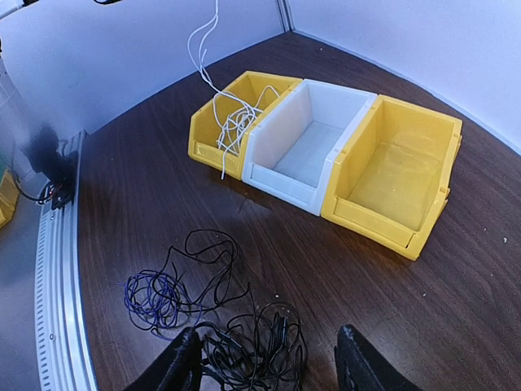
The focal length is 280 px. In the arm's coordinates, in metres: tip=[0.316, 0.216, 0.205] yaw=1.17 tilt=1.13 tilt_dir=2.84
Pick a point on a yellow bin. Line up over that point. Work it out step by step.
Yellow bin: at (205, 138)
Going straight down, the gripper lands at: (309, 371)
Gap right in the image ≈ -0.129 m
Gap up in the image ≈ 0.329 m
Image right, in the arm's axes = (cos(yaw), sin(yaw)) = (cos(1.17), sin(1.17)) = (0.390, 0.921)
Image up, in the arm's axes = (-sin(yaw), cos(yaw)) = (-0.921, 0.390)
Move = gap right × image right + gap up × image up = -0.129 × (0.390, 0.921) + 0.329 × (-0.921, 0.390) = (-0.353, 0.010) m
New position = tip + move = (0.316, 0.216) + (-0.353, 0.010) = (-0.037, 0.226) m
Length of the move = √((-0.353)² + 0.010²) = 0.353 m
Lined up before the move (within 0.02 m)? 0.353 ≥ 0.02, so no
